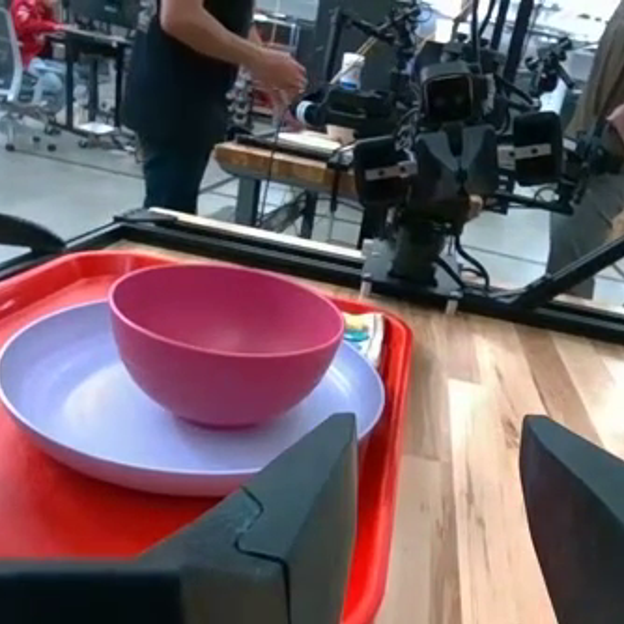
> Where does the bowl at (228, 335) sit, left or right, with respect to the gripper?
Left.
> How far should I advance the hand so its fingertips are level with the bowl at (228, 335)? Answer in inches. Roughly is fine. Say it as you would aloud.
Thirteen inches.
